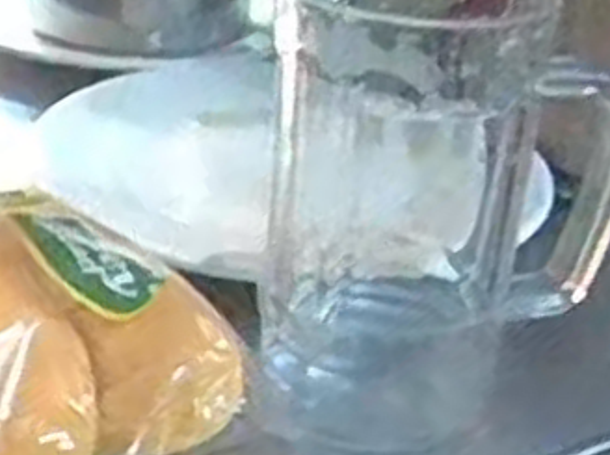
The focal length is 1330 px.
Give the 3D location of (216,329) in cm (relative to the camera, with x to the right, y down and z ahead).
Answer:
(-2.5, 2.9, 37.6)

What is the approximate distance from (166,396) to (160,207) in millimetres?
228

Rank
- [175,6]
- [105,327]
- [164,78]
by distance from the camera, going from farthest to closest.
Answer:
1. [175,6]
2. [164,78]
3. [105,327]

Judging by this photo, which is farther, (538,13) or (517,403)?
(517,403)

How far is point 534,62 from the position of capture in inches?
15.93

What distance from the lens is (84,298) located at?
0.360 metres

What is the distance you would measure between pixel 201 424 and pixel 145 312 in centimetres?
3.4

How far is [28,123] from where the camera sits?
1.952 ft

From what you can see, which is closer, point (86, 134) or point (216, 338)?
point (216, 338)

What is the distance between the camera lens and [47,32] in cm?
65.7

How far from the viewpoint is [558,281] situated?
42.8 centimetres

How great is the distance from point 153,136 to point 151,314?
0.694ft

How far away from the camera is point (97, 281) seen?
365mm

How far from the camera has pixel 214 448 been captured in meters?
0.364

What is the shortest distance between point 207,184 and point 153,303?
0.201m

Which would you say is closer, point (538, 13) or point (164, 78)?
point (538, 13)

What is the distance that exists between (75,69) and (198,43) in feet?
0.222

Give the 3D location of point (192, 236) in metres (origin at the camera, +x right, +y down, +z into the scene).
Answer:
(-0.048, 0.004, 0.574)

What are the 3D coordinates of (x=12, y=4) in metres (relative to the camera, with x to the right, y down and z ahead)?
(-0.147, -0.112, 0.675)

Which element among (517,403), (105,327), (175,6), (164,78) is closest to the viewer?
(105,327)

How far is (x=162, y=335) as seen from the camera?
14.38 inches

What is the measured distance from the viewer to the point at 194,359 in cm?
36.6

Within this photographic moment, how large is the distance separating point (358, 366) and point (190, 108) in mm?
206
